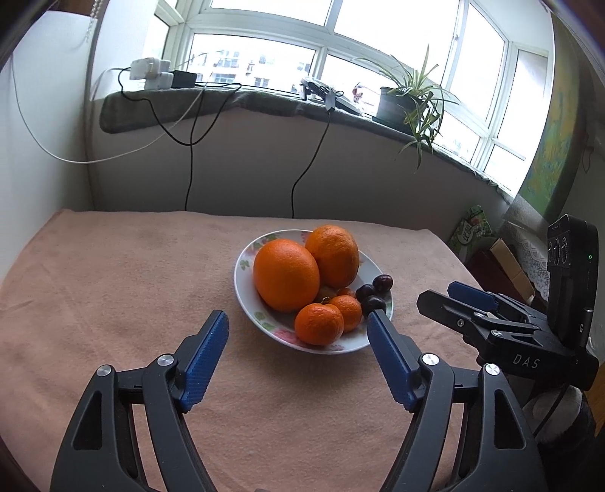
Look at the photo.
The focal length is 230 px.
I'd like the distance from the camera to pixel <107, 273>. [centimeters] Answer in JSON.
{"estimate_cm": 21.2}

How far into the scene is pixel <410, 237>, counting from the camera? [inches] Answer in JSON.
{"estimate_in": 18.1}

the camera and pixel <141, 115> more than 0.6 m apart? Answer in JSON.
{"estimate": false}

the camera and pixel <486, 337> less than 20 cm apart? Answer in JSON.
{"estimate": true}

